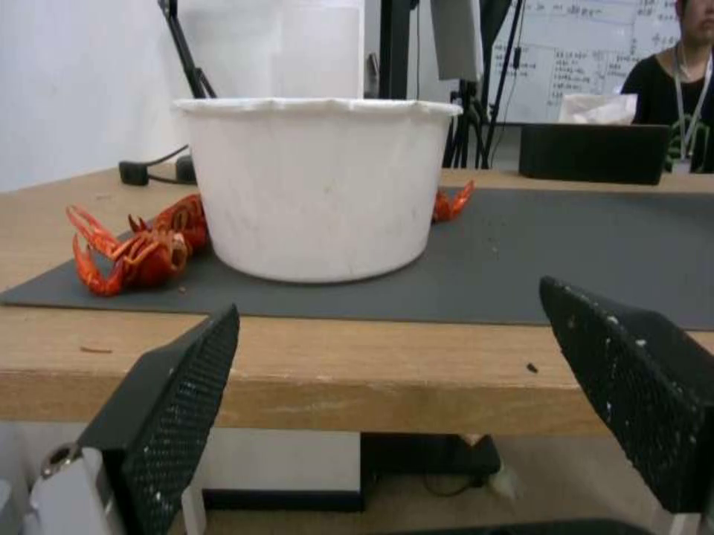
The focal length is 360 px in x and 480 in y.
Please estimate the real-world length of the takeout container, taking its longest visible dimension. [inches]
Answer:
6.8 inches
